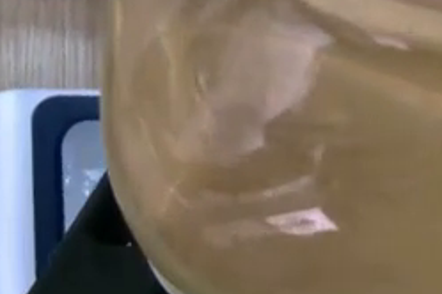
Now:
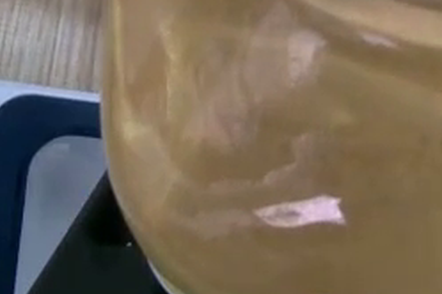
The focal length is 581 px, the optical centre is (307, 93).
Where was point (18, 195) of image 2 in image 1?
[58, 165]
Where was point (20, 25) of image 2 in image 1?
[36, 46]
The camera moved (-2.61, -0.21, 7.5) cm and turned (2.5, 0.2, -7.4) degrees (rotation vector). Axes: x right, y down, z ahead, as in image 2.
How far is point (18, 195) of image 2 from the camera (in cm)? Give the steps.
Same point in image 1: (58, 165)
Lens distortion: small
With the camera's turn undone = (58, 165) rotated by (-2.5, -0.2, 7.4) degrees = (45, 158)
Disparity in y = 158 - 195 = -37 px
Pixels from centre = 158 - 93 = 65 px
Depth = (focal length * move down - pixels from centre * move ahead) / disparity = (581 * (-0.21) - 65 * 7.5) / (-37) = (-122.01 - 487.5) / (-37) = -609.51 / (-37) = 16.5 cm
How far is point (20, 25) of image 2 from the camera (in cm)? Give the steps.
Same point in image 1: (36, 46)
Lens distortion: small
With the camera's turn undone = (36, 46) rotated by (-2.5, -0.2, 7.4) degrees = (41, 37)
Disparity in x = 41 - 20 = 21 px
Pixels from centre = 41 - 307 = -266 px
Depth = (focal length * move right - pixels from centre * move ahead) / disparity = (581 * (-2.61) - (-266) * 7.5) / 21 = (-1516.41 - (-1995)) / 21 = 478.59 / 21 = 22.8 cm
